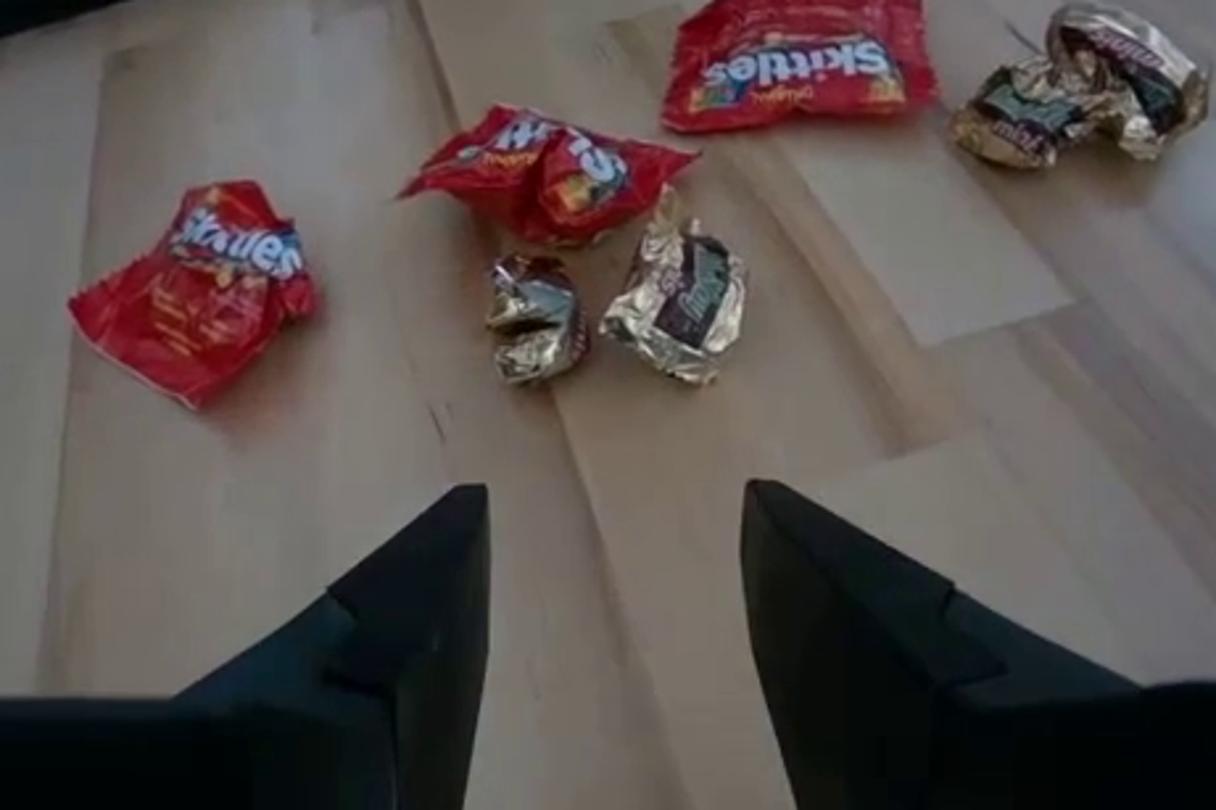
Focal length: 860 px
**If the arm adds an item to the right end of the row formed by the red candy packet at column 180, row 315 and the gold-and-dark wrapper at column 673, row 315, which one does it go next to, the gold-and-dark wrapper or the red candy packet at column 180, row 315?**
the gold-and-dark wrapper

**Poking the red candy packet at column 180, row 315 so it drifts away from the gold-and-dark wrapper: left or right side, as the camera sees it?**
right

